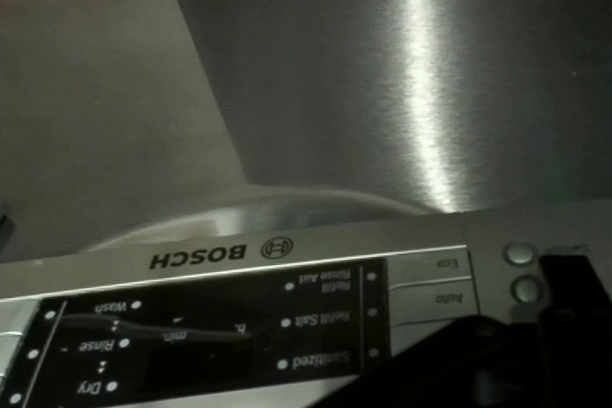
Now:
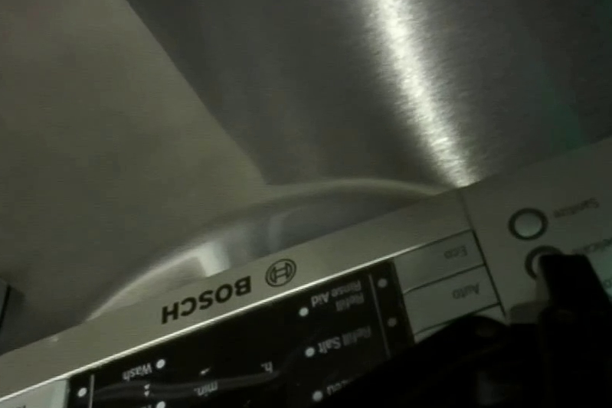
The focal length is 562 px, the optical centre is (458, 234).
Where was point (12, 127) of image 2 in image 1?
[53, 87]
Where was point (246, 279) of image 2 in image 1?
[242, 246]
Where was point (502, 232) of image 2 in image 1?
[494, 255]
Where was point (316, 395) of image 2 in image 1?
[282, 363]
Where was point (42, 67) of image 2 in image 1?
[98, 46]
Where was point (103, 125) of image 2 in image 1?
[140, 102]
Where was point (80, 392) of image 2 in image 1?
[48, 314]
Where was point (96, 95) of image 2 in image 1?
[141, 78]
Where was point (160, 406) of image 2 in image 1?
[123, 342]
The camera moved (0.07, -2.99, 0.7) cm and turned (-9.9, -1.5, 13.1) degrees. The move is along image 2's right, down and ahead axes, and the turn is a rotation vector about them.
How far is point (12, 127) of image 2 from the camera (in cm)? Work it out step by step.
Same point in image 1: (53, 87)
Lens distortion: small
Corrected for the turn = (53, 87) rotated by (9.9, 1.5, -13.1) degrees = (22, 82)
Parallax in y = 82 - 127 = -45 px
Pixels from centre = 82 - 234 = -152 px
Depth = (focal length × move down - pixels from centre × move ahead) / parallax = (562 × (-2.99) - (-152) × 0.7) / (-45) = (-1680.38 - (-106.4)) / (-45) = -1573.98 / (-45) = 35.0 cm
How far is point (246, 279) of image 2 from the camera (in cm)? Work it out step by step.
Same point in image 1: (242, 246)
Lens distortion: small
Corrected for the turn = (242, 246) rotated by (9.9, 1.5, -13.1) degrees = (255, 197)
Parallax in y = 197 - 279 = -82 px
Pixels from centre = 197 - 234 = -37 px
Depth = (focal length × move down - pixels from centre × move ahead) / parallax = (562 × (-2.99) - (-37) × 0.7) / (-82) = (-1680.38 - (-25.9)) / (-82) = -1654.48 / (-82) = 20.2 cm
